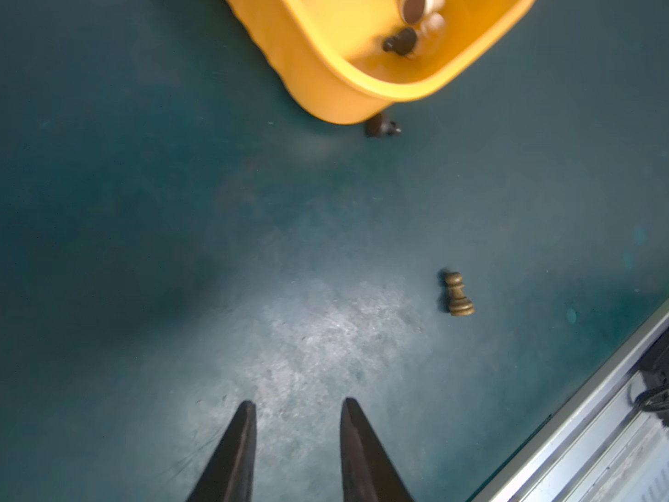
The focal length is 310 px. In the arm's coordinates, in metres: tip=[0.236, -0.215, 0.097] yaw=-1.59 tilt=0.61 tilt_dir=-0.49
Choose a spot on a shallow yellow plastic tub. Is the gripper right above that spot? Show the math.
Shallow yellow plastic tub: at (317, 34)
Spot straight below the gripper: (252, 354)
Error right in the picture ≈ 0.014 m
Error up in the picture ≈ 0.134 m
Picture right, in the arm's axes = (cos(yaw), sin(yaw)) = (cos(-1.59), sin(-1.59)) = (-0.019, -1.000)
Picture up, in the arm's axes = (-sin(yaw), cos(yaw)) = (1.000, -0.019)
Move = error right * picture right + error up * picture up = 0.014 * (-0.019, -1.000) + 0.134 * (1.000, -0.019) = (0.134, -0.017) m
Goal = tip + move = (0.236, -0.215) + (0.134, -0.017) = (0.370, -0.232) m
Distance to move = sqrt(0.134^2 + (-0.017)^2) = 0.135 m
Lined up (within 0.02 m)? 0.135 >= 0.02, so no
